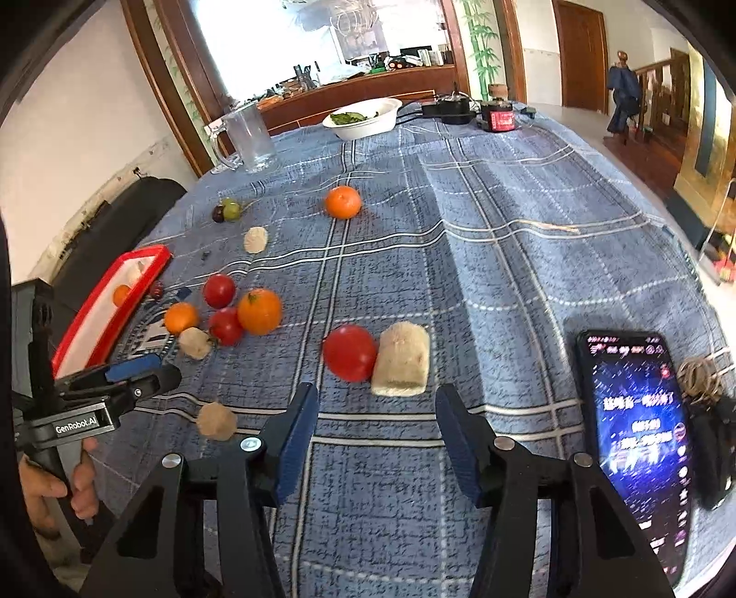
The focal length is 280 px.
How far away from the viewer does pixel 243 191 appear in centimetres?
40.0

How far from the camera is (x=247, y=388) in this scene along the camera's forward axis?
17.9 cm

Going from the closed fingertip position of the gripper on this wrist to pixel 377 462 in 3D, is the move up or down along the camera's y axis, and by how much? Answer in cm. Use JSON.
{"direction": "down", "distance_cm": 3.7}

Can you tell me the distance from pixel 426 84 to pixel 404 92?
9.8 centimetres

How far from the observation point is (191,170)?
141.1 centimetres

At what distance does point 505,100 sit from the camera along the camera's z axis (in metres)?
0.329

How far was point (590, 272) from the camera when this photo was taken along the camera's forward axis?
166 mm

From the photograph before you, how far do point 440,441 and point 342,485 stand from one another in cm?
5.5

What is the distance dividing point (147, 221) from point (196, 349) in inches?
51.46

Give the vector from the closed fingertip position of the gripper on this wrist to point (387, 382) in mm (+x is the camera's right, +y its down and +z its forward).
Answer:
(5, -4, 7)

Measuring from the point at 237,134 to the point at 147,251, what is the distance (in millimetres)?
287

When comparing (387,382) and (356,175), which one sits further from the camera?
(356,175)

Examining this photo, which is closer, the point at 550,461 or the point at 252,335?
the point at 550,461

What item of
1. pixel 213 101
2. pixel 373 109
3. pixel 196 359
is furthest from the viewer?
pixel 213 101

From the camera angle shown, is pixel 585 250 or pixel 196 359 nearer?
pixel 585 250

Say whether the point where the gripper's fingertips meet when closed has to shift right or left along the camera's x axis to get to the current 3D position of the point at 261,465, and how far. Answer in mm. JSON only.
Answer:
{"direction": "left", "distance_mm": 33}

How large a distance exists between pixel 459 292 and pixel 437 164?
9.06 inches

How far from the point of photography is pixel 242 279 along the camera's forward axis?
261 millimetres

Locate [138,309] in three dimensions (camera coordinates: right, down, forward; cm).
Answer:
(-33.6, -1.0, 29.7)

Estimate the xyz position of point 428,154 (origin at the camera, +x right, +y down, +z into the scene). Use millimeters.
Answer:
(73, -227, 345)

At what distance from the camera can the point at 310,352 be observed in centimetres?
18.6

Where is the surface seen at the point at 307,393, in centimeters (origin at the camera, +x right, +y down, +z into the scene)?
(-2.7, 3.0, 10.5)

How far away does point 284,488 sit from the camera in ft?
0.215

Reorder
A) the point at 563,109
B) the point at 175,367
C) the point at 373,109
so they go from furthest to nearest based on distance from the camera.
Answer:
the point at 563,109
the point at 373,109
the point at 175,367

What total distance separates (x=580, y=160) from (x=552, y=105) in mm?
4672

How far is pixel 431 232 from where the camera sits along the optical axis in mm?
229

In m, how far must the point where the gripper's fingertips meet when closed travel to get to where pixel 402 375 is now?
0.015
